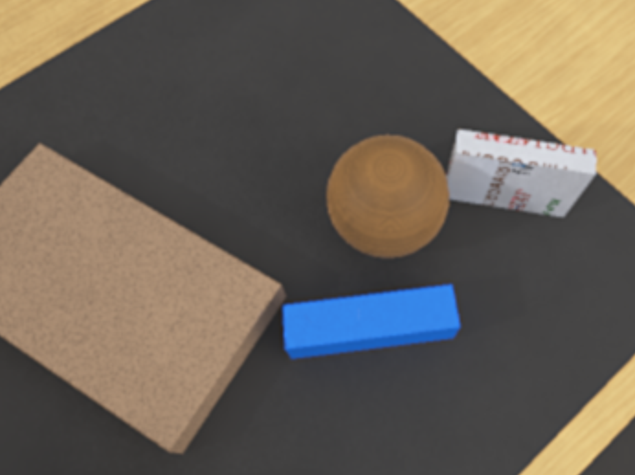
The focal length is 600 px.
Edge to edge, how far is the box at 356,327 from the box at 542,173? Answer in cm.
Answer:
6.2
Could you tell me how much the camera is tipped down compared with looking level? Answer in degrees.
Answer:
68
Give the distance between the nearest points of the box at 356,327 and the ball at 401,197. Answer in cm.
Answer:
1.9
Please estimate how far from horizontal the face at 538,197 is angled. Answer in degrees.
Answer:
90
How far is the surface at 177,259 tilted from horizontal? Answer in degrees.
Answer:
0
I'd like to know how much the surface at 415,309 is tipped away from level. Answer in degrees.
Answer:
0
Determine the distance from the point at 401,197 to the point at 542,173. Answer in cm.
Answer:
8.0
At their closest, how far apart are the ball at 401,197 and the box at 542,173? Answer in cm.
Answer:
0.5
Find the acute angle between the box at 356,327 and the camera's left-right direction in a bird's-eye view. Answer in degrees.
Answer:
5
